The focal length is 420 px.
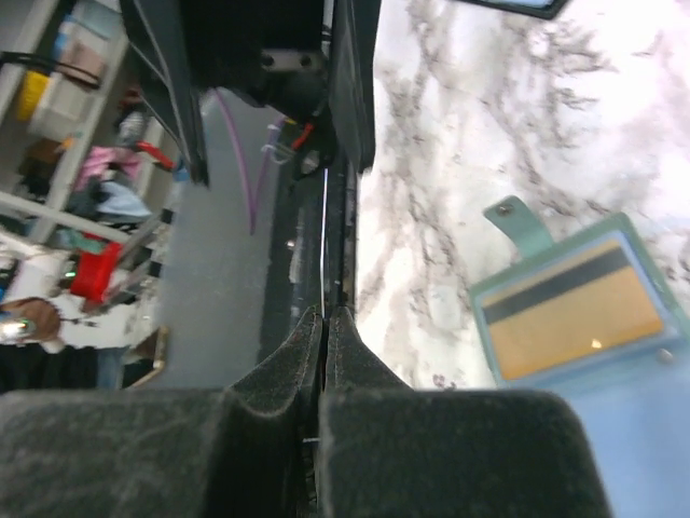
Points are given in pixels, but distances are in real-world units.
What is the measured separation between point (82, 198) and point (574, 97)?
211.7 centimetres

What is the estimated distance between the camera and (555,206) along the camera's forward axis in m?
0.27

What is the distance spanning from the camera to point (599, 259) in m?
0.23

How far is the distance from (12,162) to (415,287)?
7.728 feet

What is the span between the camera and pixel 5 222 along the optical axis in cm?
199.0

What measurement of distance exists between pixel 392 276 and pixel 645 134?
195mm

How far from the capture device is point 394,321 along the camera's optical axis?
0.34m

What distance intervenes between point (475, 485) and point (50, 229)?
232.8cm

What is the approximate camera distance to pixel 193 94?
158 millimetres

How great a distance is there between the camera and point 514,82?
31.9 cm

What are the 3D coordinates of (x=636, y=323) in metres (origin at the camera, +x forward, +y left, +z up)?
(0.206, -0.142, -0.030)

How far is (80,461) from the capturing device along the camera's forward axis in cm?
3.1

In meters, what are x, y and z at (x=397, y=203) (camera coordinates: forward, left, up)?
(0.377, -0.043, 0.052)

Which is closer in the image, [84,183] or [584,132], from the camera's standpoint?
[584,132]

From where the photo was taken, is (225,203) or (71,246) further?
(71,246)

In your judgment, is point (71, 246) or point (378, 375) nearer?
point (378, 375)

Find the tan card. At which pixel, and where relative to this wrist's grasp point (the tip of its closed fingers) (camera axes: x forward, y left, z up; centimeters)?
(570,325), offset (7.9, -12.7, -1.5)

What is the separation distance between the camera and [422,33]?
0.43 m
